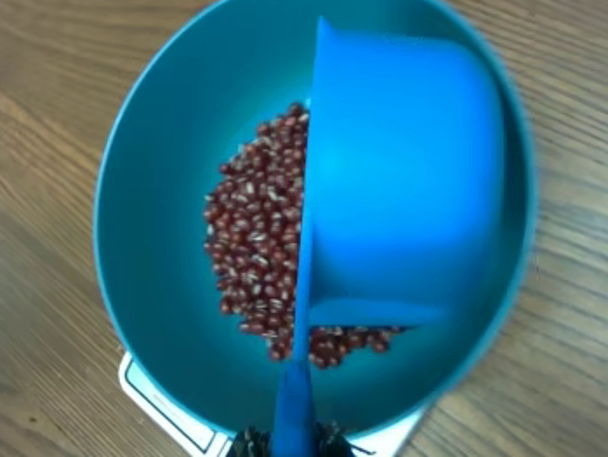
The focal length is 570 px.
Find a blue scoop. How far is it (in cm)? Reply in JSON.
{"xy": [407, 136], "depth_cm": 13.0}
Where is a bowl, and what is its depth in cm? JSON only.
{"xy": [226, 75], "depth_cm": 24.3}
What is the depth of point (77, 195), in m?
0.368
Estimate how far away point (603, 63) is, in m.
0.255
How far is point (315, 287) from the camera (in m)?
0.139
